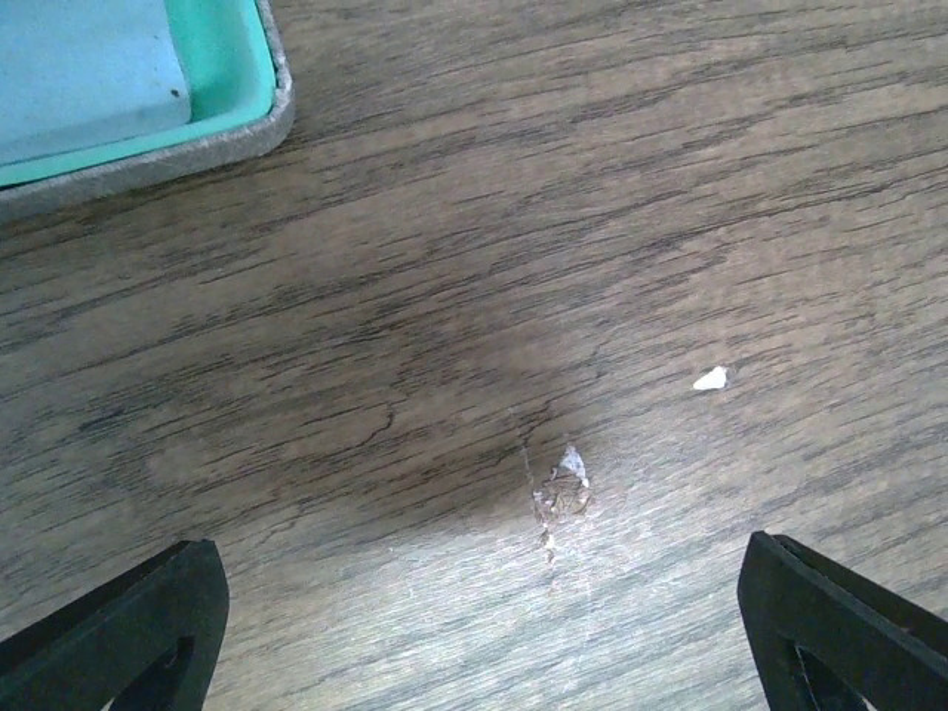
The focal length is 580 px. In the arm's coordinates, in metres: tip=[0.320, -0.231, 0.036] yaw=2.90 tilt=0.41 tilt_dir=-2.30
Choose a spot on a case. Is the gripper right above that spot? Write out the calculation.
Case: at (224, 147)
Spot straight below the gripper: (457, 516)
Offset right in the image ≈ -0.040 m
Offset up in the image ≈ 0.070 m
Image right, in the arm's axes = (cos(yaw), sin(yaw)) = (cos(2.90), sin(2.90)) = (-0.971, 0.239)
Image up, in the arm's axes = (-sin(yaw), cos(yaw)) = (-0.239, -0.971)
Move = offset right × image right + offset up × image up = -0.040 × (-0.971, 0.239) + 0.070 × (-0.239, -0.971) = (0.022, -0.078) m
New position = tip + move = (0.320, -0.231) + (0.022, -0.078) = (0.342, -0.309) m
Distance to move = √(0.022² + (-0.078)²) = 0.081 m
Lined up (within 0.02 m)? 0.081 ≥ 0.02, so no
